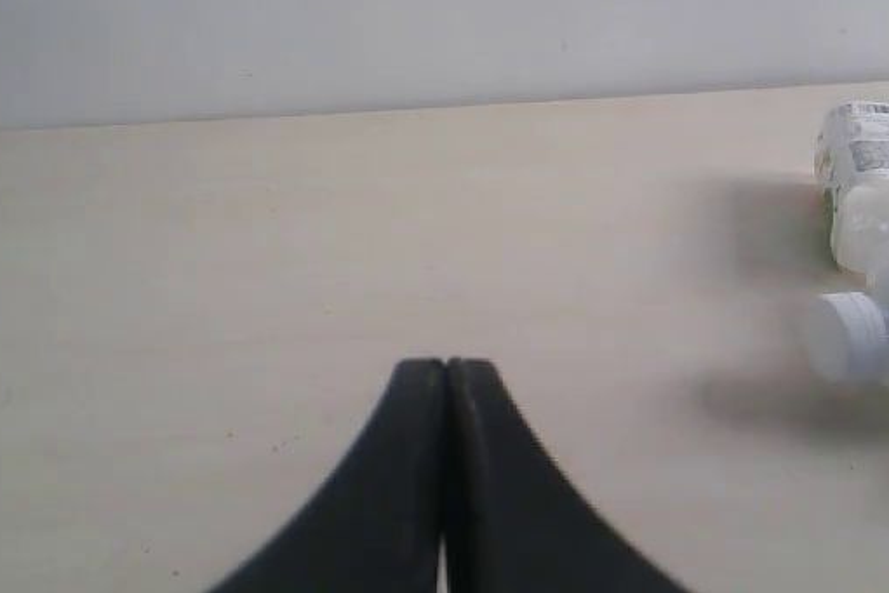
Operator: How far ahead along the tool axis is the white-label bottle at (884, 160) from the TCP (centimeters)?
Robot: about 36.1 cm
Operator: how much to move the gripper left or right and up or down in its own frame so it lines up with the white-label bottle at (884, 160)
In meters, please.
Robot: right 0.246 m, down 0.081 m
